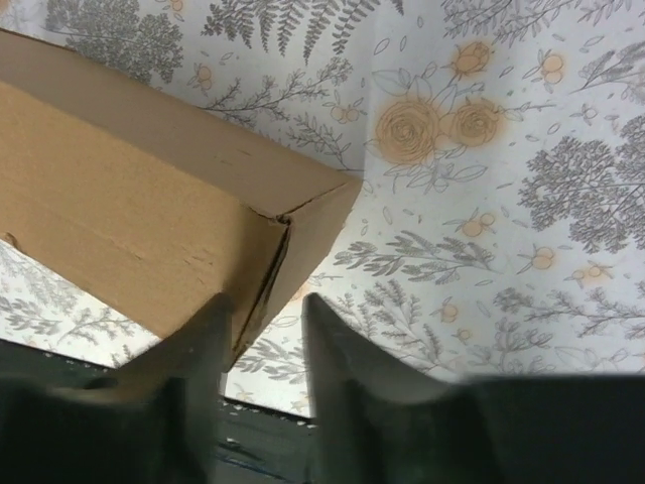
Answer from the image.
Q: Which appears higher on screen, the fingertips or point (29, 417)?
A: the fingertips
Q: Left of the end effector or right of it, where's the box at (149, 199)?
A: left
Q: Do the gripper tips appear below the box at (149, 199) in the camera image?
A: yes
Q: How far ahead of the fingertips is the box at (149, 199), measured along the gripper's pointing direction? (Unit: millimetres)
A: 26 millimetres
